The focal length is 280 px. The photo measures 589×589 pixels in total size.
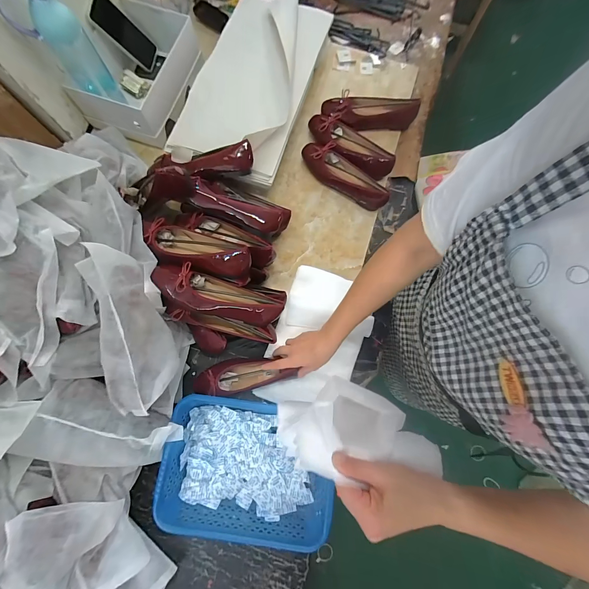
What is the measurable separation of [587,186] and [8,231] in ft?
2.166

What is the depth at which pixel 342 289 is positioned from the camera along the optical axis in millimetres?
663

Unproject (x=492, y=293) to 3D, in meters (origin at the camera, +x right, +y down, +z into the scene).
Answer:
(0.168, -0.001, 0.240)

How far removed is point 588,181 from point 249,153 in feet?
2.015

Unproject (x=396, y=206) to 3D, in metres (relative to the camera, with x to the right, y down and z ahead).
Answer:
(0.282, -0.243, 0.779)

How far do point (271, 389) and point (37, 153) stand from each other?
2.059 feet

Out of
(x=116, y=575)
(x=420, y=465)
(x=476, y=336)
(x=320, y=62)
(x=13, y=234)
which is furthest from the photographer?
(x=320, y=62)

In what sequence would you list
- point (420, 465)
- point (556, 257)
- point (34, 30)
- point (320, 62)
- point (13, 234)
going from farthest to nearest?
1. point (320, 62)
2. point (34, 30)
3. point (13, 234)
4. point (420, 465)
5. point (556, 257)

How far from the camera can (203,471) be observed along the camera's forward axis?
23.52 inches

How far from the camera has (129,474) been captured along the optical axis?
1.832 feet

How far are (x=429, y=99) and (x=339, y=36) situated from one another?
325 millimetres

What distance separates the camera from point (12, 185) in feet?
1.400

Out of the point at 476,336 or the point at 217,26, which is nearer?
the point at 476,336

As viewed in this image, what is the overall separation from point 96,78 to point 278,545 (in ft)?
3.495

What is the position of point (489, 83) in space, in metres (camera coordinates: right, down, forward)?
(1.215, -1.317, 1.763)

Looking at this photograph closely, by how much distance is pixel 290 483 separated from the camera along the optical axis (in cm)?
60.4

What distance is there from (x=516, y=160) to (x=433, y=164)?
2.962 feet

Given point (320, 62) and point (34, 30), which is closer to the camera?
point (34, 30)

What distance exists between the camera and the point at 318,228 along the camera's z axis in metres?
0.728

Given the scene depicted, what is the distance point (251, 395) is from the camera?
2.121 feet

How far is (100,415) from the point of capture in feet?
1.628

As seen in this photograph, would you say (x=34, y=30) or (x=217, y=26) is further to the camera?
(x=217, y=26)

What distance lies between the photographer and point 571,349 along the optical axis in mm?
195
